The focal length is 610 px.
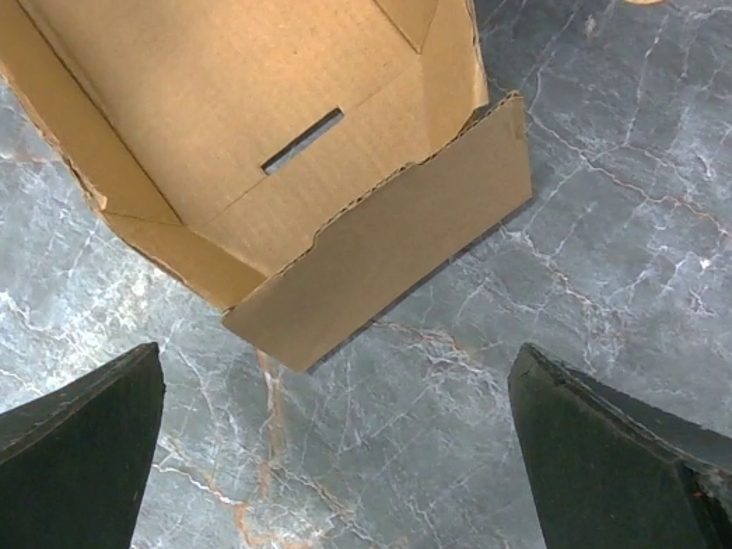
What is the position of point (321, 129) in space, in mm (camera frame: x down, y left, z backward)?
(-44, 14, -186)

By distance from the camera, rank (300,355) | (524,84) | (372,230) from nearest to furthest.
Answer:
(372,230)
(300,355)
(524,84)

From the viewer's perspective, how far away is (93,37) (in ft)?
0.620

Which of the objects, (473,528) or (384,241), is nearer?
(384,241)

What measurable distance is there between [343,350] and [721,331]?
11.2cm

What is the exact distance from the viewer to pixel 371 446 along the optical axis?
0.181 metres

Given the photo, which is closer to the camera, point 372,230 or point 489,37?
point 372,230

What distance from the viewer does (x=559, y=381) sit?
0.118 m

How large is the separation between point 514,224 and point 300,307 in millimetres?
74

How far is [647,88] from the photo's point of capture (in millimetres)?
188

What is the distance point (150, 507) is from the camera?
181 mm

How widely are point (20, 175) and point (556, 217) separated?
0.553 ft

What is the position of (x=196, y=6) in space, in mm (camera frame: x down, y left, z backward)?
(-84, 53, -189)

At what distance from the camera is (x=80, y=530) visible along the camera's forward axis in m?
0.098

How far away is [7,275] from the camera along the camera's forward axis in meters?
0.187

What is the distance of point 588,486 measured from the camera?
0.103 m

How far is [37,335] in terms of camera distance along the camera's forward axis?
0.607 ft

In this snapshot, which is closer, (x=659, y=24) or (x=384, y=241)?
(x=384, y=241)

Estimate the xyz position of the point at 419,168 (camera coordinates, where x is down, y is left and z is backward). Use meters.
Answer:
(-0.024, -0.012, -0.137)

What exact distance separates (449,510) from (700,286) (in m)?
0.100

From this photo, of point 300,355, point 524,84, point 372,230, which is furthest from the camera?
point 524,84

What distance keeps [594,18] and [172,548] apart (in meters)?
0.207

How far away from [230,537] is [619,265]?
143 mm
